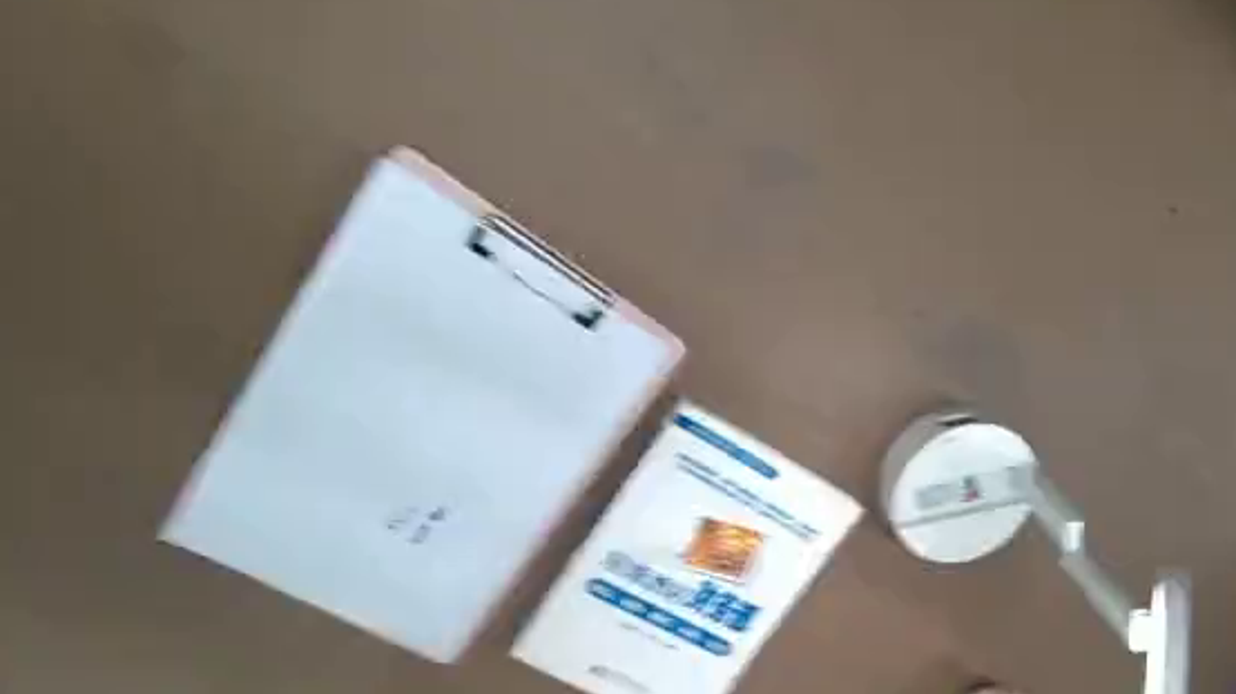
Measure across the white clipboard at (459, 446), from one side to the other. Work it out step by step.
Physical span ~ 22.1 cm
Opposite edges: (274, 337), (566, 509)
Span in pixels = sqrt((566 - 274)**2 + (509 - 337)**2) = 339 px
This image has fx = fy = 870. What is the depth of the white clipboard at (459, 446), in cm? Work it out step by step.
Distance from the camera = focal length * physical span / span in pixels = 870 * 22.1 / 339 = 56.7 cm
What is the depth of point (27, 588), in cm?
57.6
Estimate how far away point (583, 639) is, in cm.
66.7
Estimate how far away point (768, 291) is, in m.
0.59
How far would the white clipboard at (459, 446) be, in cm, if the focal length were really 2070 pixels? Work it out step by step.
Distance from the camera = focal length * physical span / span in pixels = 2070 * 22.1 / 339 = 134.9 cm
